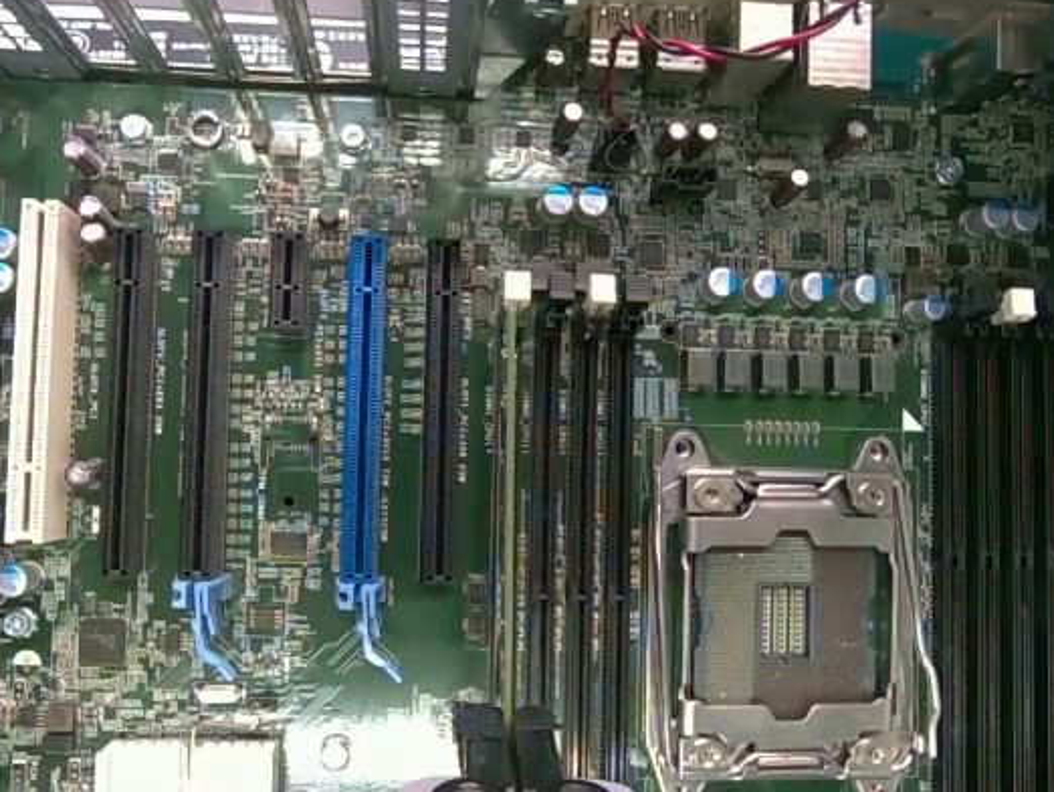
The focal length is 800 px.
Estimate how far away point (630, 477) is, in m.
0.218
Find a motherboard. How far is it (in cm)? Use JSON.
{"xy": [380, 415], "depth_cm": 21.4}
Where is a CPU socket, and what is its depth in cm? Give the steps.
Pixel: (784, 645)
Edge pixels: (788, 774), (797, 469)
Span in pixels = sqrt((797 - 788)^2 + (774 - 469)^2) = 305 px
Actual span ≈ 8.3 cm
Depth = focal length * actual span / span in pixels = 800 * 8.3 / 305 = 21.8 cm
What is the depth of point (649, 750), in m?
0.215
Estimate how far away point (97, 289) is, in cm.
21.2
